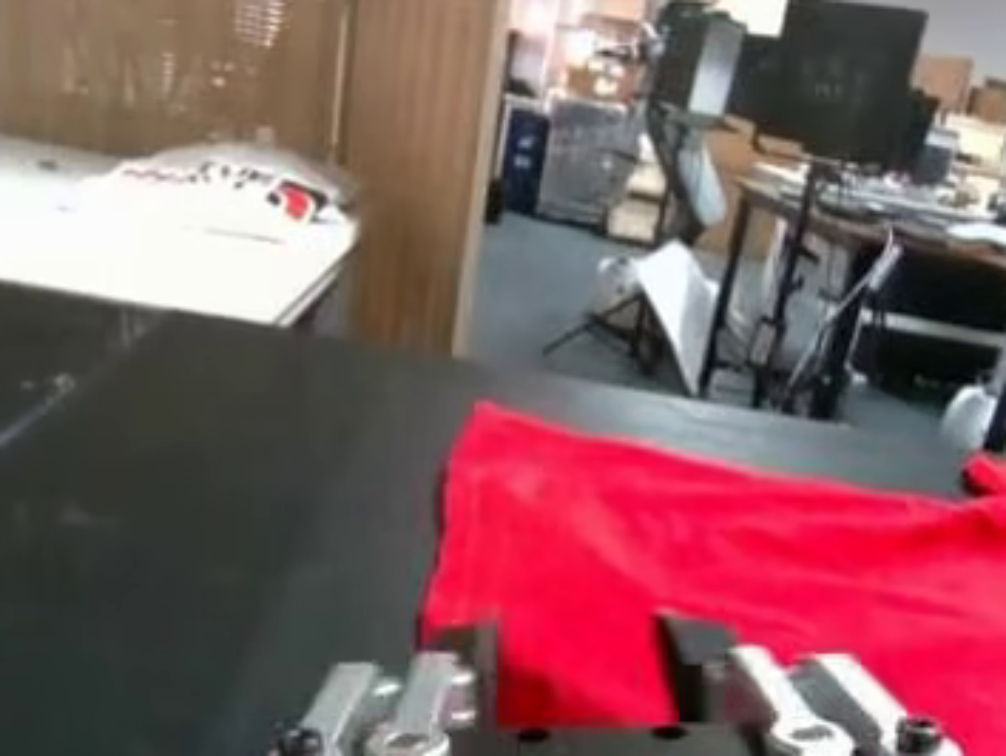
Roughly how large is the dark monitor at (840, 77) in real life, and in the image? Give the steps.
Physical size ≈ 33.3 cm
Edges: (831, 157), (850, 5)
Apparent size = sqrt((850 - 831)^2 + (157 - 5)^2) = 153 px
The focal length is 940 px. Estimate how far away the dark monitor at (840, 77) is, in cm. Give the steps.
Depth = focal length * physical size / apparent size = 940 * 33.3 / 153 = 204.6 cm
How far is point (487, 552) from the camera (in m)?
0.377
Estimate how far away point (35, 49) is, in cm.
122.9
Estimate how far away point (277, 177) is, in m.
0.998
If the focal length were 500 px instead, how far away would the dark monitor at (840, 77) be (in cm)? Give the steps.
Depth = focal length * physical size / apparent size = 500 * 33.3 / 153 = 108.8 cm
